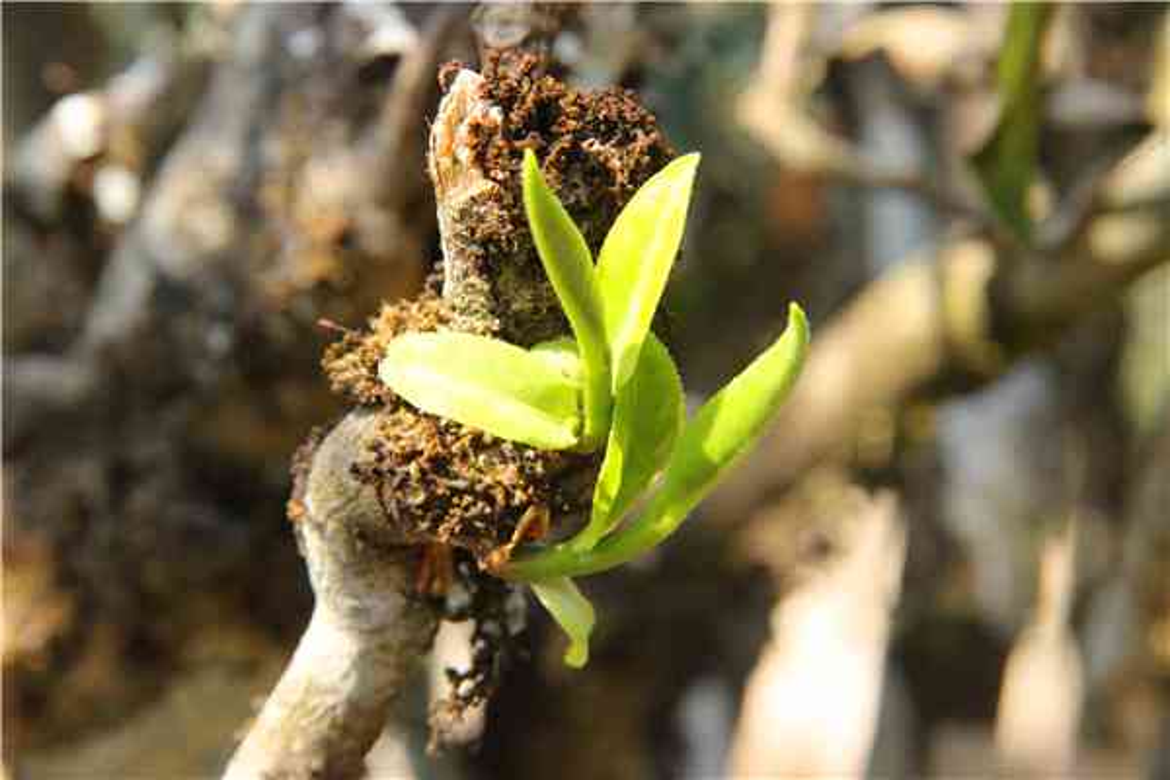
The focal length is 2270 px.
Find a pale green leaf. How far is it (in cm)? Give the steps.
Location: (574, 295)
Endpoints: (531, 151), (601, 439)
Span in the image = √((601 − 531)² + (439 − 151)²) = 296 px
Physical span ≈ 2.5 cm
Depth = focal length × physical span ÷ span in the image = 2270 × 2.5 ÷ 296 = 19.2 cm
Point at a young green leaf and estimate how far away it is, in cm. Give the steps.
Location: (689, 461)
Endpoints: (509, 578), (806, 348)
Span in the image = √((806 − 509)² + (578 − 348)²) = 376 px
Physical span ≈ 3.4 cm
Depth = focal length × physical span ÷ span in the image = 2270 × 3.4 ÷ 376 = 20.5 cm
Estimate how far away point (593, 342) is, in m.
0.198
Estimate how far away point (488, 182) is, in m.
0.209
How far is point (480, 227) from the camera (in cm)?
21.0
